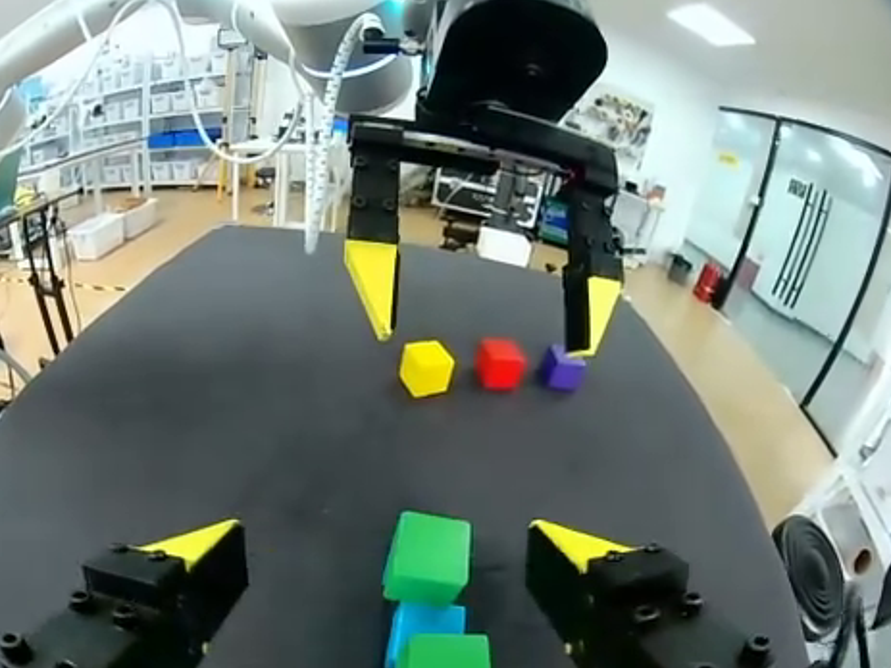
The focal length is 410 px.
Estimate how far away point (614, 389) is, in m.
0.374
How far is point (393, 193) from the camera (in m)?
0.156
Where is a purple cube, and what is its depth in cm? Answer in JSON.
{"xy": [562, 370], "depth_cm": 34.6}
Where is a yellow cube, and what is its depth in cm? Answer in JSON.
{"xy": [424, 370], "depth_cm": 30.8}
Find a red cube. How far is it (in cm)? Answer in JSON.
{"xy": [501, 360], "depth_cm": 33.0}
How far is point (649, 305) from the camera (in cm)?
286.7
